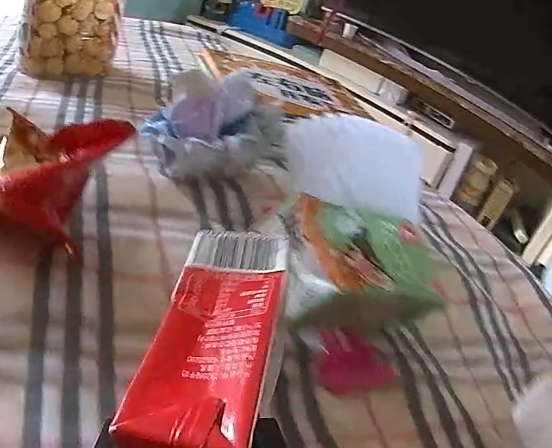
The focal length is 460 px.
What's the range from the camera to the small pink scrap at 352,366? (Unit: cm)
~18.7 cm
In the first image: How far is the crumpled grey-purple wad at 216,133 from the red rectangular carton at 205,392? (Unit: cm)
~18.7 cm
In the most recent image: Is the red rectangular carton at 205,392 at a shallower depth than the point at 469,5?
yes
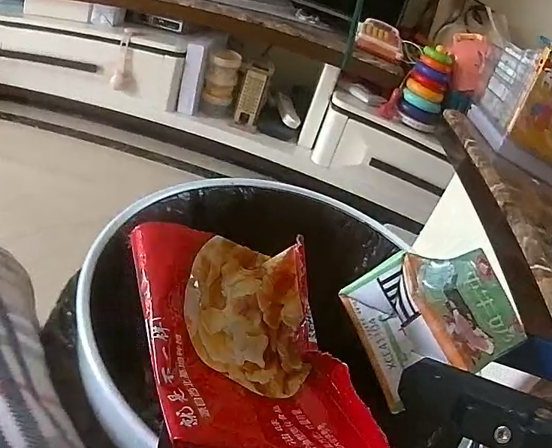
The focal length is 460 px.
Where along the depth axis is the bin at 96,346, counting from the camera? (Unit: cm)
~16.0 cm
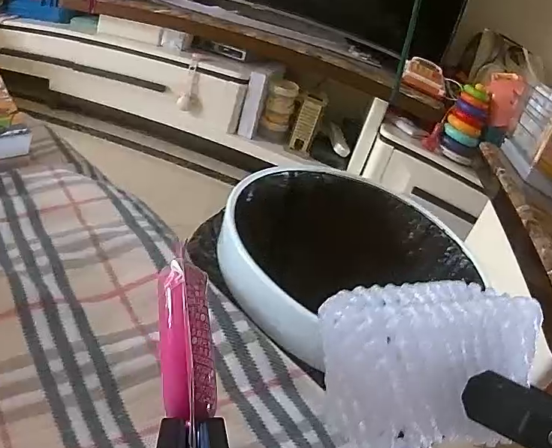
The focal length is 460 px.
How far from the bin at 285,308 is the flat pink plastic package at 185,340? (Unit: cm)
~12.8 cm
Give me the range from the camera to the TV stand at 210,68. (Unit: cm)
~134.0 cm
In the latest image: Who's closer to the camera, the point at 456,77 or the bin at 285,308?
the bin at 285,308
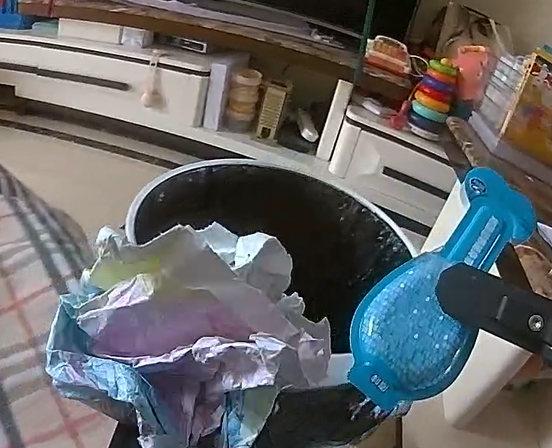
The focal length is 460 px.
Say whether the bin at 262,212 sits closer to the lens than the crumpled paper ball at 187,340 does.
no
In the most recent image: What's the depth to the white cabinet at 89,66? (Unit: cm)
~133.9 cm
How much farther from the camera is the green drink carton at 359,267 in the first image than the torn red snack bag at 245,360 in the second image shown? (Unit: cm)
7.7 cm
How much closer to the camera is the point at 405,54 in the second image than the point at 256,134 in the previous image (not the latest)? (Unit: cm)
23.5 cm
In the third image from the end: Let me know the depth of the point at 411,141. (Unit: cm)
~119.9 cm
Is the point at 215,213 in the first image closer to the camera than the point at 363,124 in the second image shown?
yes
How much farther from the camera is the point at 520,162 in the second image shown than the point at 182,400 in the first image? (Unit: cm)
70.7 cm
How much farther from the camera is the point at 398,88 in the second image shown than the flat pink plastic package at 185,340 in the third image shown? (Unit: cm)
108.2 cm
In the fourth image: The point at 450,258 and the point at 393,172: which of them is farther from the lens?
the point at 393,172
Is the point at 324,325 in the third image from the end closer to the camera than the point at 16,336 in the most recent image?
no
